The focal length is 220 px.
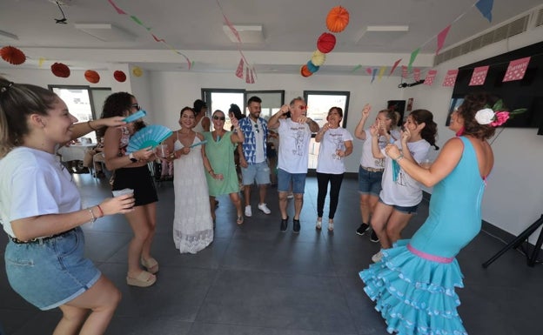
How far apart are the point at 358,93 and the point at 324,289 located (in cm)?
532

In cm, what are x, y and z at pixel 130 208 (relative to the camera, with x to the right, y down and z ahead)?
(-69, 20, 110)

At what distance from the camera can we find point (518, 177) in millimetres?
2963

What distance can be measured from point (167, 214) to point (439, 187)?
11.8 feet

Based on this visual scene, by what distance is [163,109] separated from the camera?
21.1 ft

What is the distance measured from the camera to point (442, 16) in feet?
10.1

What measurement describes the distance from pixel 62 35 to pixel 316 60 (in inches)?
188

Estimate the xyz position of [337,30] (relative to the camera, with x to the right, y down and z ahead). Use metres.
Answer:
(0.60, -1.25, 2.03)

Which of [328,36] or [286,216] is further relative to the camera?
[286,216]

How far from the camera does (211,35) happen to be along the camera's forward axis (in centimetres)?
409

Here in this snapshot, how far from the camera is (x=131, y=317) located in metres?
1.76

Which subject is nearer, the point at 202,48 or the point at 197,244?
the point at 197,244

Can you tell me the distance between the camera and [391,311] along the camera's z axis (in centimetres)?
162

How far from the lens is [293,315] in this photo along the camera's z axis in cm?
182

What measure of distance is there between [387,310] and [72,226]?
6.74 ft

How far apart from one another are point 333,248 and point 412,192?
1160 mm

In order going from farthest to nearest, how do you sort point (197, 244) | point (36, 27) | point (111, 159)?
point (36, 27) → point (197, 244) → point (111, 159)

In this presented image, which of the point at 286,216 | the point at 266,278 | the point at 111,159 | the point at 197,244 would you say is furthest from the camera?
the point at 286,216

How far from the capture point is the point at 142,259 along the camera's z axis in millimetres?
2281

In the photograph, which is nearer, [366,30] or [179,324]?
[179,324]

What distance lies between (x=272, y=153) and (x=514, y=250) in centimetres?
395

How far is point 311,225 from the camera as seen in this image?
332 centimetres

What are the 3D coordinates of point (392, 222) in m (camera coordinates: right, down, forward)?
(1.18, 0.54, 2.20)
